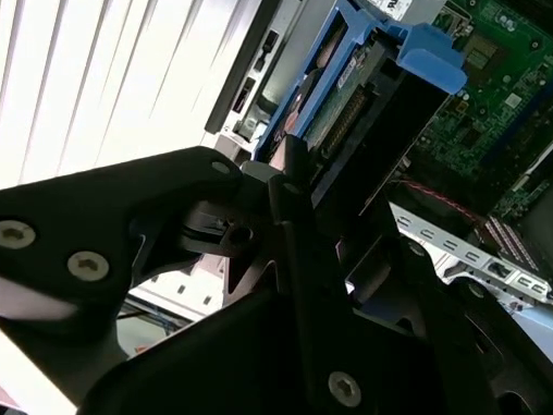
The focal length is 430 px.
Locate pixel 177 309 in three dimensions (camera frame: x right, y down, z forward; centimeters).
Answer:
(-14.4, 15.0, 63.4)

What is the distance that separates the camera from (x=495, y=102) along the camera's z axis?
0.427 meters

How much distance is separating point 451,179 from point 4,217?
37.4 cm

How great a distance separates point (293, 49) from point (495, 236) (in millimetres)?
283

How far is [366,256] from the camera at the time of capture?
0.421 ft

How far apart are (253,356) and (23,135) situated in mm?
544

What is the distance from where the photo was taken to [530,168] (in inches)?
15.19

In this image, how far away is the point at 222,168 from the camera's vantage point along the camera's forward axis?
4.36 inches

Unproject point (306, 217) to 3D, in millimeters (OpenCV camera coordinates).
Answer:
(7, 2, 106)

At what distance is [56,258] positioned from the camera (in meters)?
0.069

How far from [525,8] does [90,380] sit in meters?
0.450

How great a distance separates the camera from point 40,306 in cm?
6.6

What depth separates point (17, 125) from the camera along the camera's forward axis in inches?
20.12

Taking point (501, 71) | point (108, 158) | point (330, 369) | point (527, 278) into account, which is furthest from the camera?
point (108, 158)

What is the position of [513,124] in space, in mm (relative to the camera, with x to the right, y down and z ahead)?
(243, -85, 431)

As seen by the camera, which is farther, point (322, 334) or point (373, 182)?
point (373, 182)

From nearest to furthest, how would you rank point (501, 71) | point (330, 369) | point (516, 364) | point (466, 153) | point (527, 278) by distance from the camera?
point (330, 369) → point (516, 364) → point (527, 278) → point (501, 71) → point (466, 153)

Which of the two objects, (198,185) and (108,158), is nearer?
(198,185)

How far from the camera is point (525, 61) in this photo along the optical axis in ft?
1.327

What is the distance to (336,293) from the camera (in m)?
0.084

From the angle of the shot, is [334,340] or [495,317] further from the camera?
[495,317]

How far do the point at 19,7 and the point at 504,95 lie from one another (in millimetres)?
497

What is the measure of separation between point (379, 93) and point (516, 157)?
0.345m
